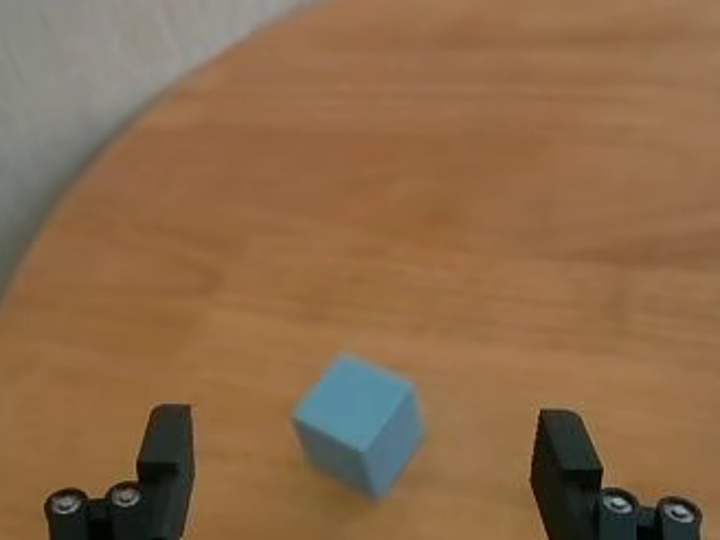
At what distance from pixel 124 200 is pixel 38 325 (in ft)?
0.28

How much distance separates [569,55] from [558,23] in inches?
1.35

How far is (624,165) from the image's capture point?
0.39m

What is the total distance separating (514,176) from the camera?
395 millimetres

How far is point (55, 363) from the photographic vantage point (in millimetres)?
363

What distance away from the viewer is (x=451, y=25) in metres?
0.49

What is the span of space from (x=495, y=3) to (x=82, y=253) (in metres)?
0.28

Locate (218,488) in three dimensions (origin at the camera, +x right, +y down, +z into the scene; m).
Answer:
(-0.050, 0.077, 0.307)

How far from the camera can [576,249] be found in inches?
14.06

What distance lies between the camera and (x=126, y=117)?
49.2cm

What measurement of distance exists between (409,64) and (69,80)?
0.19 m

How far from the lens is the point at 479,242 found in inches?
14.56

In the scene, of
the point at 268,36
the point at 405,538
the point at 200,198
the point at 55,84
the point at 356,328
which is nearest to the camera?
the point at 405,538

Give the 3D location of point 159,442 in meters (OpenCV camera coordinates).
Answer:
(-0.037, 0.032, 0.158)

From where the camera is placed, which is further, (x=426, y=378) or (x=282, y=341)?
(x=282, y=341)

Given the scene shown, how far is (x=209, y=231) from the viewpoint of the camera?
40.5 cm

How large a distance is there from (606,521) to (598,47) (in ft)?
1.17

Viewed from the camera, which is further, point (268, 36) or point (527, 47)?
point (268, 36)

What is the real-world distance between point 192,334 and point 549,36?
0.838ft

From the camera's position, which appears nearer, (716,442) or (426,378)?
(716,442)

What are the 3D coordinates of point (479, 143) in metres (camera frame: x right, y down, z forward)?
(0.057, -0.061, 0.415)

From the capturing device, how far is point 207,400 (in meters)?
0.34

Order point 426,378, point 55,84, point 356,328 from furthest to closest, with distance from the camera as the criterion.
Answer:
point 55,84 → point 356,328 → point 426,378
